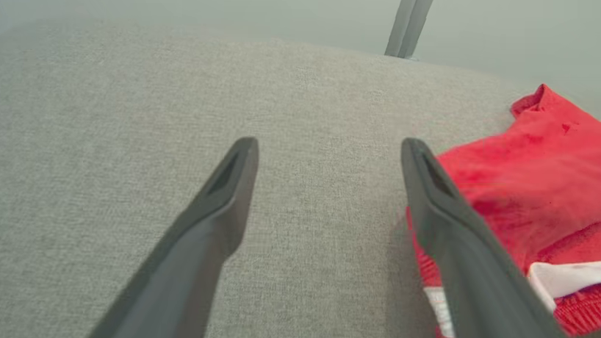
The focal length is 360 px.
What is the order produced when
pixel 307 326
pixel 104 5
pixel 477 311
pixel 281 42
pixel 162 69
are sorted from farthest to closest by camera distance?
pixel 104 5
pixel 281 42
pixel 162 69
pixel 307 326
pixel 477 311

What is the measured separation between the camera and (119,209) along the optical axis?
21.1 centimetres

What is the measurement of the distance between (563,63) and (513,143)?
700 mm

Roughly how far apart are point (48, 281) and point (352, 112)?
24.0 centimetres

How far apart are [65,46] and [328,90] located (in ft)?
0.811

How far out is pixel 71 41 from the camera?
0.334 meters

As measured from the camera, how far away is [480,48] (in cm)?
72.8

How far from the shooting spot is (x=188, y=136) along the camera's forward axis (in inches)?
10.30

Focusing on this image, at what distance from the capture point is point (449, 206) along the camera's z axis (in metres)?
0.083

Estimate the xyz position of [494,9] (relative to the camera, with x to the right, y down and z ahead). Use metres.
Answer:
(0.389, -0.319, 0.665)

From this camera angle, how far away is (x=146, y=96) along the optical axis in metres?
0.288

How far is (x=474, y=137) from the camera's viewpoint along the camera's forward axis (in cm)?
31.4

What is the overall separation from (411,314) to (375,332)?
0.076ft

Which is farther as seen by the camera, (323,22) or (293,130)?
(323,22)

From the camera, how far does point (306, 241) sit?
0.215 metres

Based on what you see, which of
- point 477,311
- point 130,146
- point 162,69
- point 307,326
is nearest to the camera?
point 477,311

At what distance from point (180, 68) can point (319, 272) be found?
229 millimetres

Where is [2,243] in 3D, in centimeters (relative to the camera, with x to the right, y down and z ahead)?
(-15.1, 3.8, 18.8)

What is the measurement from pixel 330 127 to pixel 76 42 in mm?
255

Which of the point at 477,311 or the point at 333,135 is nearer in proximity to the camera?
the point at 477,311

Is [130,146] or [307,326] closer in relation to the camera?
[307,326]

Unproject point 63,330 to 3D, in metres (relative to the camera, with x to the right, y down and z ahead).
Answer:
(-0.105, 0.072, 0.168)

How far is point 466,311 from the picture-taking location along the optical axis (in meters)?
0.070
